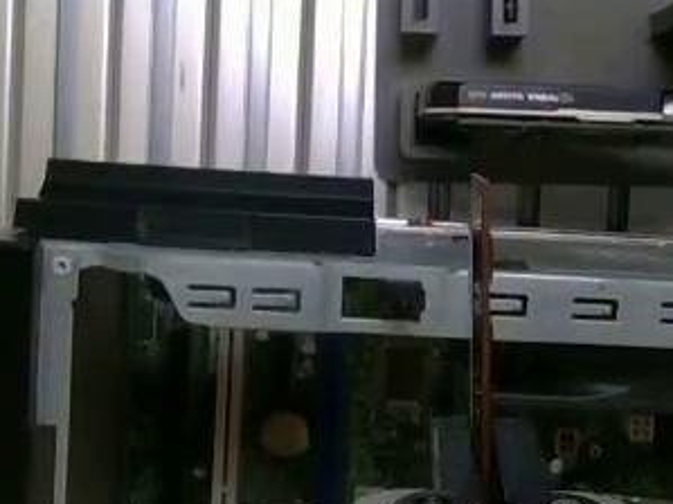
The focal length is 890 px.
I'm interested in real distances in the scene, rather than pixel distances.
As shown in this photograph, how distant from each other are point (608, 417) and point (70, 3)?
0.284 m

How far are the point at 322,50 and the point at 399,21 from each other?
3.5cm

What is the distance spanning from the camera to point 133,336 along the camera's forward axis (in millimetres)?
373

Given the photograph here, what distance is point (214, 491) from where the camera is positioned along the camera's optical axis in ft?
1.206

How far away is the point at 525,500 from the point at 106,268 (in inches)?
5.15

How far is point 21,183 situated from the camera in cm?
37.8

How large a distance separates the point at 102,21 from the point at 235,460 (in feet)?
0.616

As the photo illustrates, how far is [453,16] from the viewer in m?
0.361

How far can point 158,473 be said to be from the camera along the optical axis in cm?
37.5

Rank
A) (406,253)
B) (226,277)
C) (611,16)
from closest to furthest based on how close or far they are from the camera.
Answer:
(226,277) < (406,253) < (611,16)

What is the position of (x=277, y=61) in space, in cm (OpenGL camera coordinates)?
(-2.4, 8.0, -37.3)

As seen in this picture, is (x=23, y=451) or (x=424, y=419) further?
(x=424, y=419)

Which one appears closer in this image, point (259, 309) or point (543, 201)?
point (259, 309)

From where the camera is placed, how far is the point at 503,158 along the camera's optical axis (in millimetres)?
372

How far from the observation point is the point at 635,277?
213mm

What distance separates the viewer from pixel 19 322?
21.4 cm

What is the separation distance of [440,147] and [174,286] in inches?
6.07

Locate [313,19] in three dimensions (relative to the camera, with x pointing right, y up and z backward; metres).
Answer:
(-0.009, 0.098, -0.371)

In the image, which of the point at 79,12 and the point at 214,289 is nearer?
the point at 214,289

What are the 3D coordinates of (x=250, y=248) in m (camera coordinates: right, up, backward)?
(-0.021, 0.001, -0.222)

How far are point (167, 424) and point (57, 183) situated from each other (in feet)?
0.517

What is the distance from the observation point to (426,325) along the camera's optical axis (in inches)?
8.31

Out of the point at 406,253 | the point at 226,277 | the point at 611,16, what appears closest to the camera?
the point at 226,277
